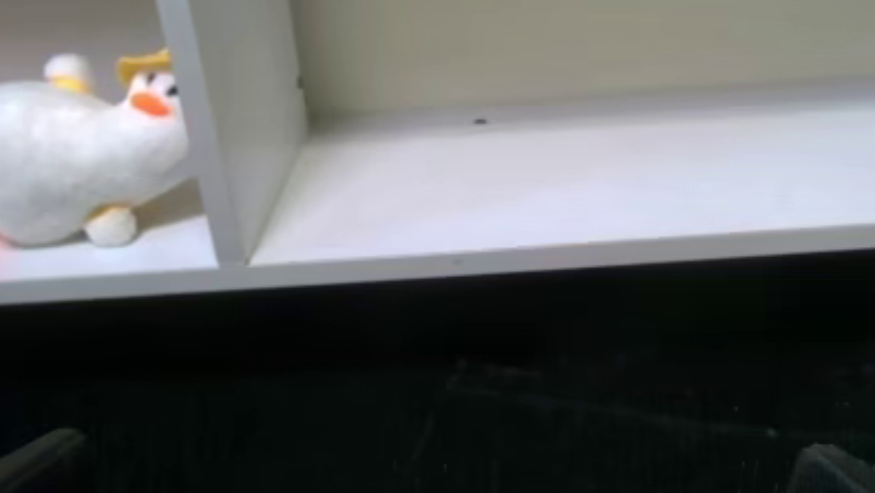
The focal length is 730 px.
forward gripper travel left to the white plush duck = 21.5cm
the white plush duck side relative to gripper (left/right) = left
